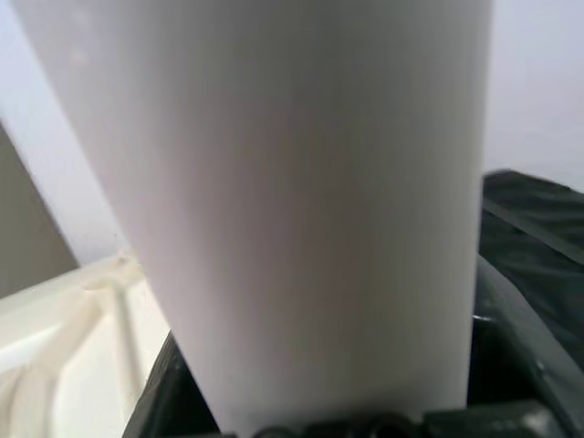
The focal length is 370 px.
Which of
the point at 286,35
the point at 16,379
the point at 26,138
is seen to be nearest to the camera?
the point at 286,35

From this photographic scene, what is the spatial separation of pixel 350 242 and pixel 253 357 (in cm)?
2.6

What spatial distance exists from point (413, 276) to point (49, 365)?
0.353 metres

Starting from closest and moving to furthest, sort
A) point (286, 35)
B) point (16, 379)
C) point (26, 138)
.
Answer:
point (286, 35) → point (16, 379) → point (26, 138)

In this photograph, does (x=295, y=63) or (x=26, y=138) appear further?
(x=26, y=138)

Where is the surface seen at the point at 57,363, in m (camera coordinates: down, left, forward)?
(0.125, 0.198, 0.308)

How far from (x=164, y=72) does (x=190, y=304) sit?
3.5cm

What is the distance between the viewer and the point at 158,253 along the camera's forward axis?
58 millimetres

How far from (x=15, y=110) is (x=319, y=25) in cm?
48.1

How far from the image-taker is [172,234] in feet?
0.178

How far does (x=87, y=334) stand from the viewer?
0.343 meters

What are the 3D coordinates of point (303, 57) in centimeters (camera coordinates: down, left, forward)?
(-1.8, -0.1, 4.3)

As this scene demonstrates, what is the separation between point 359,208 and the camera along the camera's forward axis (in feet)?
0.167

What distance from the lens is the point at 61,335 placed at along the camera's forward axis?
0.343 metres

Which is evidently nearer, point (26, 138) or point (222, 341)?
point (222, 341)

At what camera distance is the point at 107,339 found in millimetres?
344

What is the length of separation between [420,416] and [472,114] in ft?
0.173

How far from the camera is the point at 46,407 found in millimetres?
274

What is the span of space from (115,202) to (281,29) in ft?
0.118

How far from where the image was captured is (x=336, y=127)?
0.046 meters

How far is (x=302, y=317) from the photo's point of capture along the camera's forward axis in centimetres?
5.7

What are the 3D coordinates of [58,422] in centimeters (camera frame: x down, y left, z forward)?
(14.9, 16.7, 26.4)

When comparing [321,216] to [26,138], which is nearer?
[321,216]
